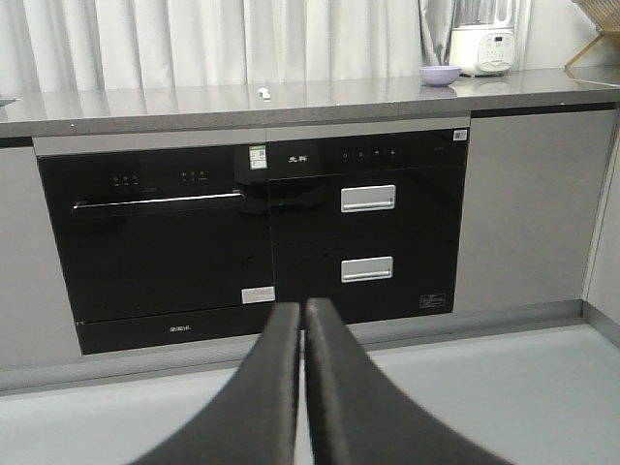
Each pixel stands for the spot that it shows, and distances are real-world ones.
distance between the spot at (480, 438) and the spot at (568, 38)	1.60 metres
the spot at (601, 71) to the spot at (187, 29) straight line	1.53 metres
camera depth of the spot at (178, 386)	1.49 metres
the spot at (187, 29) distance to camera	1.77 metres
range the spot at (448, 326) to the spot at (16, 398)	1.37 metres
